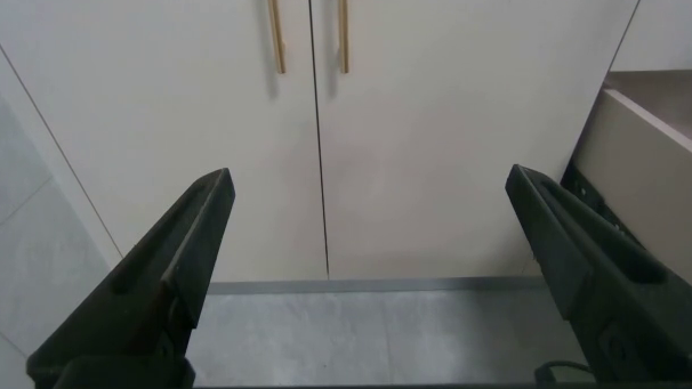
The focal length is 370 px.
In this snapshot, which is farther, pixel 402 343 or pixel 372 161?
pixel 402 343

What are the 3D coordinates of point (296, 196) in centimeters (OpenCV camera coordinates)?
(-8.6, 0.4, 63.8)

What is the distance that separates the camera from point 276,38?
448 mm

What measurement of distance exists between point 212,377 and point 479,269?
582mm

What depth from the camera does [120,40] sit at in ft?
1.54

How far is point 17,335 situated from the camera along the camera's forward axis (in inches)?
21.32

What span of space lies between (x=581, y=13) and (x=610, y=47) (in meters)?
0.07

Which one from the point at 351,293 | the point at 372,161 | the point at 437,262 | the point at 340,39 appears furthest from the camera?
the point at 351,293

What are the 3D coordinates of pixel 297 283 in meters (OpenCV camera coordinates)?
(-0.113, 0.206, 0.856)

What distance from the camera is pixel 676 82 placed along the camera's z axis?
579 millimetres

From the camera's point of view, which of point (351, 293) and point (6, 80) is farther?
point (351, 293)

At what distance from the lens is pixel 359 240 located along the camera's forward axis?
71.2 centimetres

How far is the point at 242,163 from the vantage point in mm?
592

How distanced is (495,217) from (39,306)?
0.78m

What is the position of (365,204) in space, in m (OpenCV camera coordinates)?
(0.034, 0.018, 0.655)

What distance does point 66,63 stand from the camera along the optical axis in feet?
1.59

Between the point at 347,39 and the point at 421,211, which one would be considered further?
the point at 421,211

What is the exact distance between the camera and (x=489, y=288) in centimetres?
88.0

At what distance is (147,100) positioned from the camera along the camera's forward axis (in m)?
0.52

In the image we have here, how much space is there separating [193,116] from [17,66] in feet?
0.75

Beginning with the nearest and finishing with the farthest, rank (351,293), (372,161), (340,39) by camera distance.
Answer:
(340,39) < (372,161) < (351,293)

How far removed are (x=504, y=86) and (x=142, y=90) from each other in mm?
507

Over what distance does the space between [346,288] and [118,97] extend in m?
0.60
